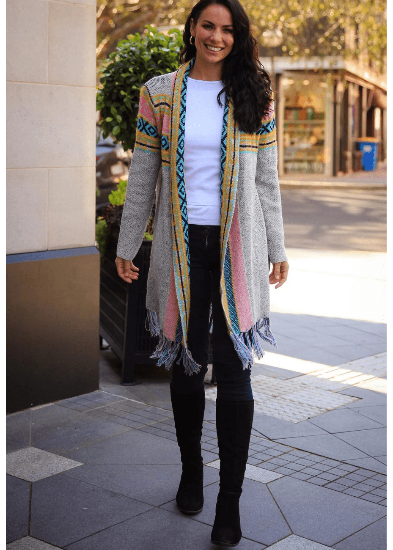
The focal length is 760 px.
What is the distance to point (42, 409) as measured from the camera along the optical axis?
436 cm

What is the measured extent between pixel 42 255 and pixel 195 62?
5.99ft

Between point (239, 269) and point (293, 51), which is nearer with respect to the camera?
point (239, 269)

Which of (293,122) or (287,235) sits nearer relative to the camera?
(287,235)

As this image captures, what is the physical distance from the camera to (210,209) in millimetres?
2893

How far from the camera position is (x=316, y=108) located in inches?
1321

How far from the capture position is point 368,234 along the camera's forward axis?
504 inches

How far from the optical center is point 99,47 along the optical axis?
15359 millimetres

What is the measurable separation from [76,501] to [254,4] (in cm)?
1947

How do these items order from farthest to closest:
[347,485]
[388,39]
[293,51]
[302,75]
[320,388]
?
[302,75] > [293,51] > [320,388] > [347,485] > [388,39]

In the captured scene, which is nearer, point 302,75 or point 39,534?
point 39,534

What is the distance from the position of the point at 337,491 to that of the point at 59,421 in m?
1.61

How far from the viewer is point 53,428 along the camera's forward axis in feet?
13.3

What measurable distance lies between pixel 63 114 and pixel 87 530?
2.45 metres

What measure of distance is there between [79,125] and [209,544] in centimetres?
260

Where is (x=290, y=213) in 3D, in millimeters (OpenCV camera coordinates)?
(2068, -1365, 16766)

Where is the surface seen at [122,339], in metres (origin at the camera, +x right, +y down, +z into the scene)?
(-0.48, 0.42, 4.93)

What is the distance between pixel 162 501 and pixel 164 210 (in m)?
1.22

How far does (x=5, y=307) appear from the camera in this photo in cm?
418

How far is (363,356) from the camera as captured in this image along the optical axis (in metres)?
5.69

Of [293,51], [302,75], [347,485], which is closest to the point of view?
[347,485]

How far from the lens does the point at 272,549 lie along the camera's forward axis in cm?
279

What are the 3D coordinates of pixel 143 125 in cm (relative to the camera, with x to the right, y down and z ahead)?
(-21, -58, 298)
